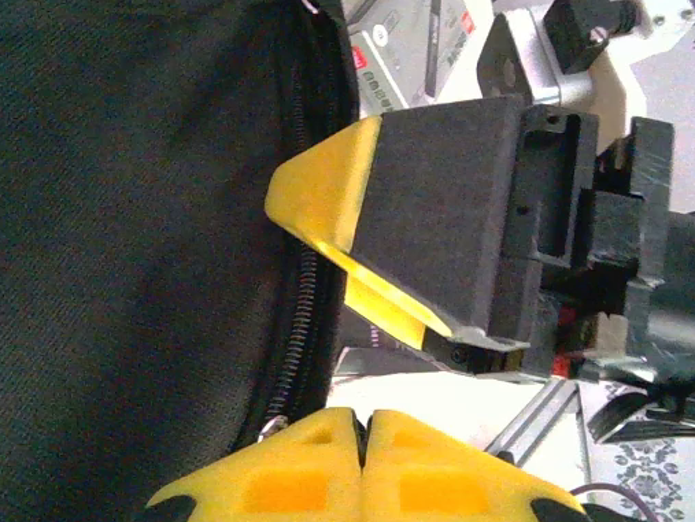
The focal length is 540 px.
[request] How far from the camera would you say the surface at [535, 462] is? [millimeters] A rough figure will do.
[reply] 582
[request] What's the z-distance of the surface at [595, 145] from the camera? [millimeters] A rough figure will do.
[reply] 130
[request] Compute the depth of the surface at [646, 125] in camera coordinates. [millimeters] A rough figure will do.
[reply] 127
[request] Work out how far the surface at [139, 189] is from the camera's viewpoint. [millimeters] A rough figure will do.
[reply] 142
